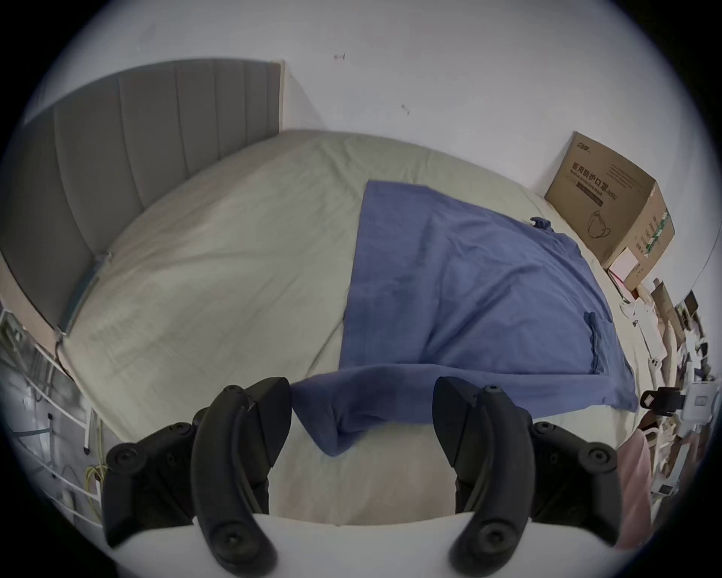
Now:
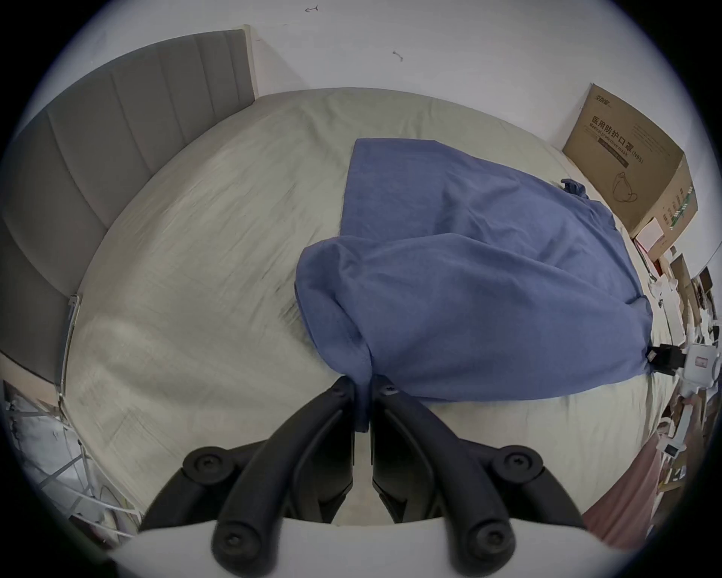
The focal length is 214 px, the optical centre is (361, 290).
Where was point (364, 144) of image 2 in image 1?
[374, 184]
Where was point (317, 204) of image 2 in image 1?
[341, 220]
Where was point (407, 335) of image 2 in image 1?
[401, 296]
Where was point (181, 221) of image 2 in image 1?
[229, 214]
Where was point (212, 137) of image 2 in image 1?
[246, 157]
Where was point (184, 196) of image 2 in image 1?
[229, 198]
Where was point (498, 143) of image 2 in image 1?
[481, 190]
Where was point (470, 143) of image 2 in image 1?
[456, 189]
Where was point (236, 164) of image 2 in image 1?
[274, 183]
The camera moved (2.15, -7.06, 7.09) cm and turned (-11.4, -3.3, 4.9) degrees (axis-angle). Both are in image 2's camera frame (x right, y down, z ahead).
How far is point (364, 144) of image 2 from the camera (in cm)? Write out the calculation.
Match in image 1: (374, 184)
Lens distortion: too large to triangulate
Depth by eye ≈ 27.8 cm
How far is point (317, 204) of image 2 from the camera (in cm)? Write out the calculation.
Match in image 1: (341, 220)
Lens distortion: small
Without the rotation = (341, 220) rotated by (11.4, 3.3, -4.9) degrees = (344, 171)
Shift in y = 171 - 204 = -33 px
Pixels from centre = 171 - 290 = -119 px
Depth = (focal length · move down - pixels from centre · move ahead) / shift = (214 · (-7.06) - (-119) · 7.09) / (-33) = (-1510.84 - (-843.71)) / (-33) = -667.13 / (-33) = 20.2 cm
